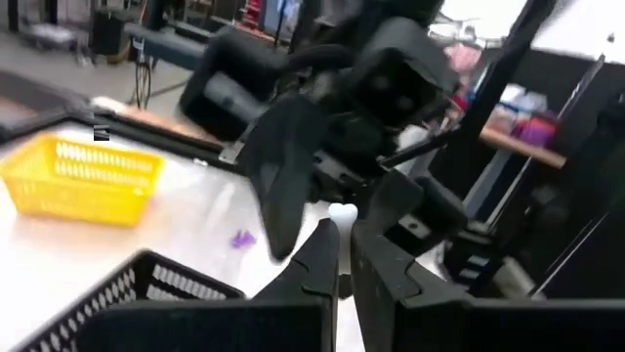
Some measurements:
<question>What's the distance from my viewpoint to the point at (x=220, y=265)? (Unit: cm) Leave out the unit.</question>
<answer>39.7</answer>
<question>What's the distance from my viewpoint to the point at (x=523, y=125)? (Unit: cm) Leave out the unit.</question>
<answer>209.7</answer>
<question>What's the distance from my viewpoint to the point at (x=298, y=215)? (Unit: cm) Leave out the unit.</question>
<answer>13.6</answer>
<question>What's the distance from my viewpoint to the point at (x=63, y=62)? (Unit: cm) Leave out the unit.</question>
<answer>306.0</answer>
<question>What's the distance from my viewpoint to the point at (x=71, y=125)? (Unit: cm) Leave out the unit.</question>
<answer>56.7</answer>
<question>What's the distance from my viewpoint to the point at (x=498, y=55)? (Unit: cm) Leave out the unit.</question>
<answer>55.5</answer>
